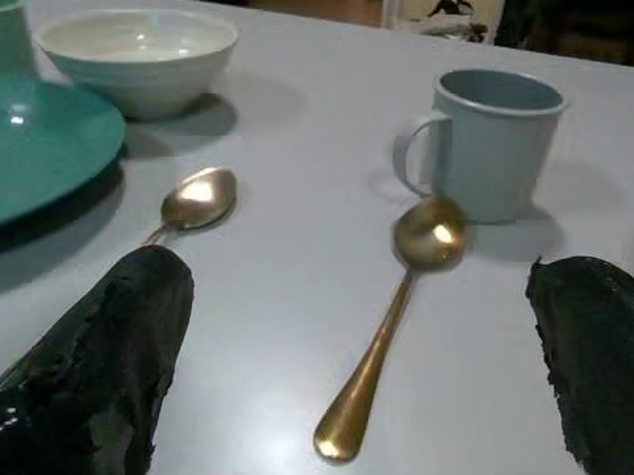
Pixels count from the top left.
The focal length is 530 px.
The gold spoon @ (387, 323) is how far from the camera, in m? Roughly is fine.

0.27 metres

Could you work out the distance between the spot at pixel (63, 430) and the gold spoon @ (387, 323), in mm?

217 millimetres

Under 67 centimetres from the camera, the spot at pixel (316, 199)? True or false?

true

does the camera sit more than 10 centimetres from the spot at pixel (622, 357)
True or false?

false

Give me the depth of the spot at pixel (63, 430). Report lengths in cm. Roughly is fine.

6 centimetres

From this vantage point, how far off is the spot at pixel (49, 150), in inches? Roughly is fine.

15 inches

